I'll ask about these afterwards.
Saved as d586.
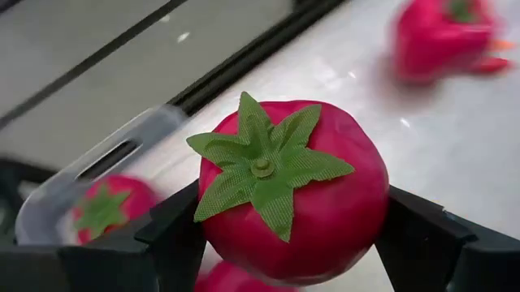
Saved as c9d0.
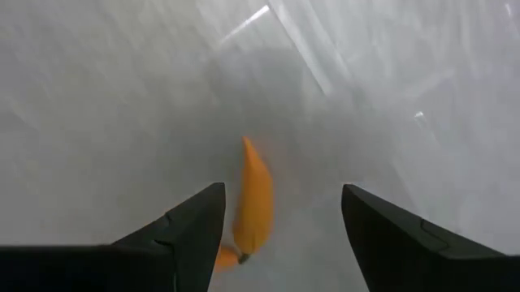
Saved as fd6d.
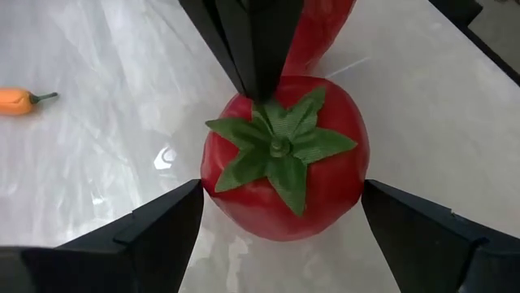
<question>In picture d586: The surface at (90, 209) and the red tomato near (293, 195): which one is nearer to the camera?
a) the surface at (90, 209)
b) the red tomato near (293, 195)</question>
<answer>b)</answer>
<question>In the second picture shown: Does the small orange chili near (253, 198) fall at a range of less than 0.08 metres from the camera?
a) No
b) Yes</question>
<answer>a)</answer>
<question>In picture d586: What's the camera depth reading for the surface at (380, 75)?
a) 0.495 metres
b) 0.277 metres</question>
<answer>b)</answer>
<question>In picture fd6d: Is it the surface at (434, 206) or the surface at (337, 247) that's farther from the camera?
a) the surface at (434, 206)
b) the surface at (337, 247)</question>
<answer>b)</answer>
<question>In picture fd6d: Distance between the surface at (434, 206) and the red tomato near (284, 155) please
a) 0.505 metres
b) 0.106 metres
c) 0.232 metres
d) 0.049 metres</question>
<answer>d)</answer>
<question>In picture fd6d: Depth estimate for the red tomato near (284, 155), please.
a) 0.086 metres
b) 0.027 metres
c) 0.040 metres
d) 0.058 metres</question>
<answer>a)</answer>
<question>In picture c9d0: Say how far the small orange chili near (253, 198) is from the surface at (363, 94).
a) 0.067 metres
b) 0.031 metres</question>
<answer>a)</answer>
